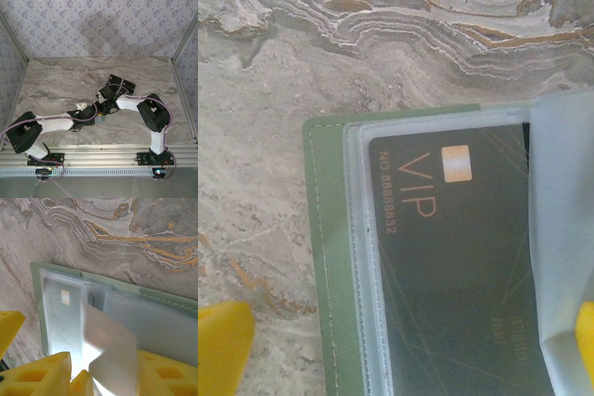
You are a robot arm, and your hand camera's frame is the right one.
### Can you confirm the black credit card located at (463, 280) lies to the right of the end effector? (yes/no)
Yes

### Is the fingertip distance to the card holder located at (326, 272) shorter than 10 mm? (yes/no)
No

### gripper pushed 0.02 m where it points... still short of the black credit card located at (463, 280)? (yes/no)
No

